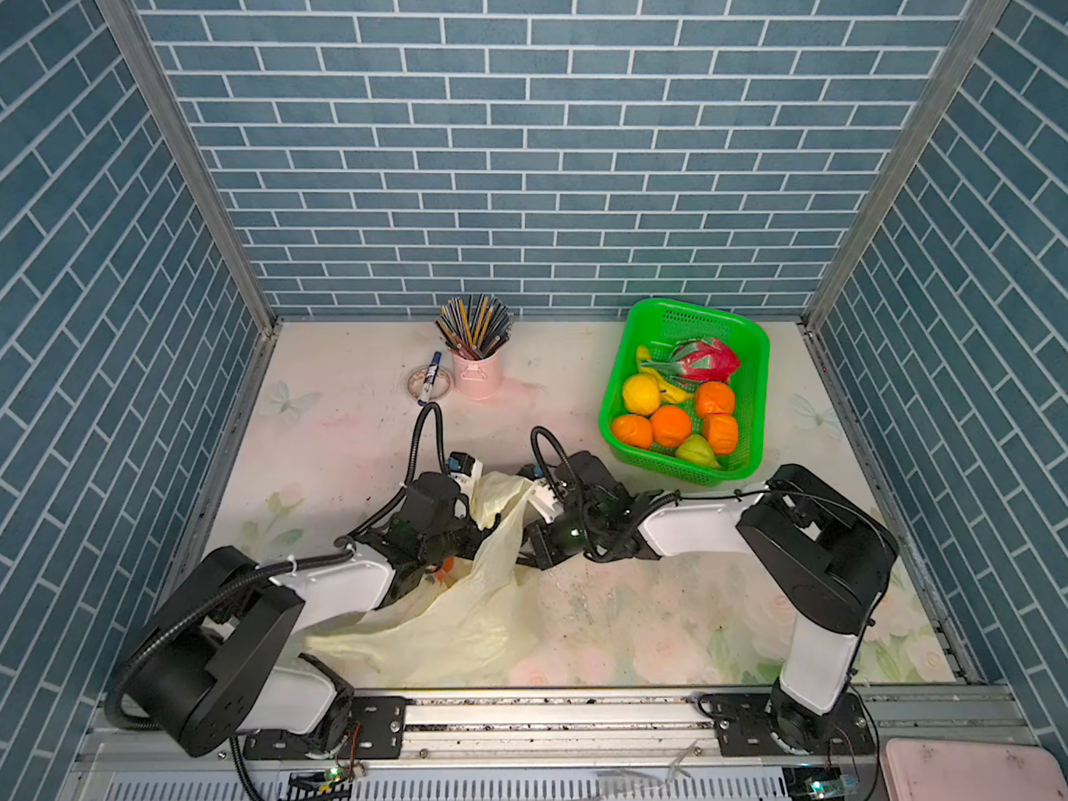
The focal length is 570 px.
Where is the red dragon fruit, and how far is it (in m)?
(700, 359), 1.065 m
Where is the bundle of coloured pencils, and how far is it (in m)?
(476, 327), 1.056 m
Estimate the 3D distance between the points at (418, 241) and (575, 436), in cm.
48.3
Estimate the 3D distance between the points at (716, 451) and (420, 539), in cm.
53.4
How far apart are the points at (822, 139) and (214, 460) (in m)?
1.216
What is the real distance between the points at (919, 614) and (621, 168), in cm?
84.3
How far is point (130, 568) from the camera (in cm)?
83.7
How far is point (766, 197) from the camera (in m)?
1.048
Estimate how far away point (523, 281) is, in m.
1.203
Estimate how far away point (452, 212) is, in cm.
107.1
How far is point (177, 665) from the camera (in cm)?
43.6
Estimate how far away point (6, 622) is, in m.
0.632
